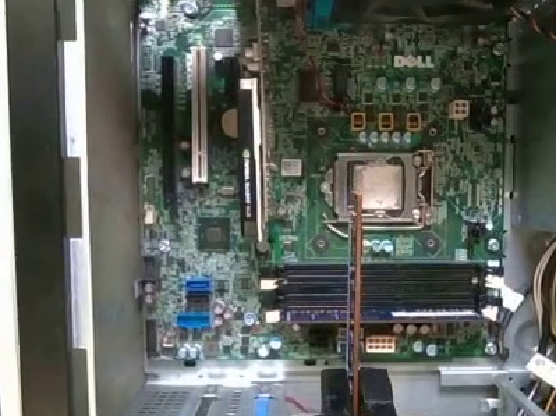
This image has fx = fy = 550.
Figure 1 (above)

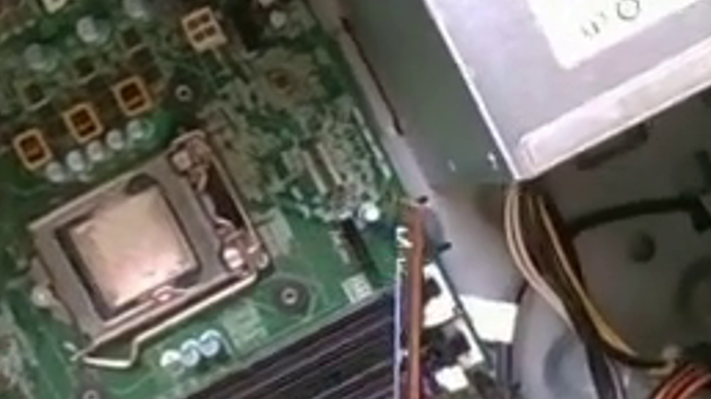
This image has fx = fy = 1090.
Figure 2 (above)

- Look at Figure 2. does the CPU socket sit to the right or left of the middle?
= left
